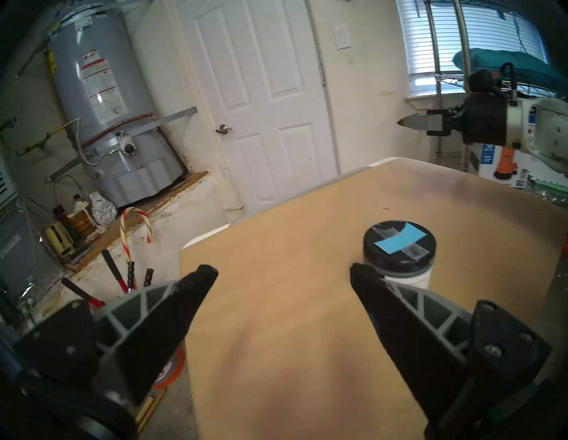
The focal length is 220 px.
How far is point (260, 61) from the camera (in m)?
1.148
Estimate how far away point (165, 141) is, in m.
1.458
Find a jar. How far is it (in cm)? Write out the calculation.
Pixel: (399, 255)
Edge pixels: (362, 242), (434, 259)
Size in pixels = √((434 - 362)² + (259 - 242)²) = 74 px
True size ≈ 6.8 cm
Depth = focal length · true size / size in pixels = 220 · 6.8 / 74 = 20.2 cm
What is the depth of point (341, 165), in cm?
130.5
